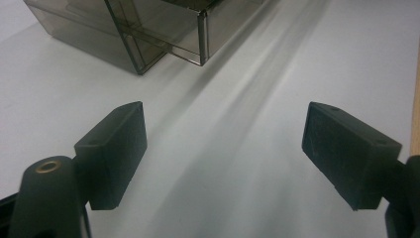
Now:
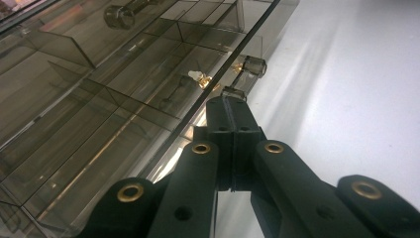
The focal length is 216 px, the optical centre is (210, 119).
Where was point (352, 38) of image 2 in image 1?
out of view
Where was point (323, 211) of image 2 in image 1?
on the gripper
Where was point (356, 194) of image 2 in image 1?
on the gripper
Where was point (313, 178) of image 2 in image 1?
on the gripper
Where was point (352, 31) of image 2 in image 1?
out of view
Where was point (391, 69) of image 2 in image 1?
out of view
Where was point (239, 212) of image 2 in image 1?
[266, 59]
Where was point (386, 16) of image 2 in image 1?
out of view
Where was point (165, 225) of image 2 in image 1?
on the gripper
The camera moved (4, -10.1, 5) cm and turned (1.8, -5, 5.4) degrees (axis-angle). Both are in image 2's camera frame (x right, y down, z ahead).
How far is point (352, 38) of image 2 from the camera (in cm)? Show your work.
In image 1: out of view, so can't triangulate
Depth ≈ 19.0 cm
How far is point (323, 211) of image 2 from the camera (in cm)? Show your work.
In image 1: it moves with the camera, so can't triangulate
Depth ≈ 5.0 cm
